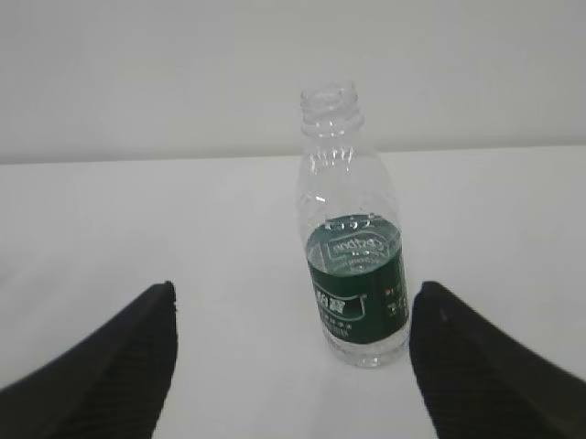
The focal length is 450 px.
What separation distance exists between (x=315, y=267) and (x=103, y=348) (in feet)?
0.61

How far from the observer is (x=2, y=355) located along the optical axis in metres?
0.35

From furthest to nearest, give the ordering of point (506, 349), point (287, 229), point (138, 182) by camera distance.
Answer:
1. point (138, 182)
2. point (287, 229)
3. point (506, 349)

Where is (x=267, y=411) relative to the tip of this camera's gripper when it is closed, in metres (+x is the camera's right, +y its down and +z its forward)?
(-0.016, 0.102, 0.156)

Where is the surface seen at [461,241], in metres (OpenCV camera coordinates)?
(0.138, 0.032, 0.375)

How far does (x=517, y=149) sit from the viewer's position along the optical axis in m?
0.48

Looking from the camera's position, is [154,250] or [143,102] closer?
[154,250]

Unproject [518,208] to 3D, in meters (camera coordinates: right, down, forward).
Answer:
(0.198, 0.004, 0.400)

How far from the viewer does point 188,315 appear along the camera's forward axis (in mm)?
360

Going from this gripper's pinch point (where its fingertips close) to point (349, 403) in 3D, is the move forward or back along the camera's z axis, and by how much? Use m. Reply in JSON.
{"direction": "forward", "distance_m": 0.151}

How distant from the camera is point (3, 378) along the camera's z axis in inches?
13.12

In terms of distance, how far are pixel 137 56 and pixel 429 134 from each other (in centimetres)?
36.0

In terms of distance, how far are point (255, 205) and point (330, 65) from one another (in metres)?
0.18

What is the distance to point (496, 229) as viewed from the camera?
38.2 centimetres

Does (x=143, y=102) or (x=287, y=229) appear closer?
(x=287, y=229)

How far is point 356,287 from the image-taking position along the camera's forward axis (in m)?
0.26

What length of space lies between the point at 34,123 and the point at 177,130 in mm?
214

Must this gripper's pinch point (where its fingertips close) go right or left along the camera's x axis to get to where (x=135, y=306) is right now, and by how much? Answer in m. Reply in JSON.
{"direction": "left", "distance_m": 0.035}

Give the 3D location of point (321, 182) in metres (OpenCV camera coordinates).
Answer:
(0.014, -0.011, 0.240)

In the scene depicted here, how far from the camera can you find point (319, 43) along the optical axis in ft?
1.60

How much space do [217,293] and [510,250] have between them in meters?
0.24

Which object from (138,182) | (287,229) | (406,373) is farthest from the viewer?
(138,182)

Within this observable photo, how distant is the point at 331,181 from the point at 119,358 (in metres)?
0.17

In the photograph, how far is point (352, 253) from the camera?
0.25m

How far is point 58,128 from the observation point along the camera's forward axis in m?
0.64

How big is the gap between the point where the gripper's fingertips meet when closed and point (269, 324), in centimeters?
22.6
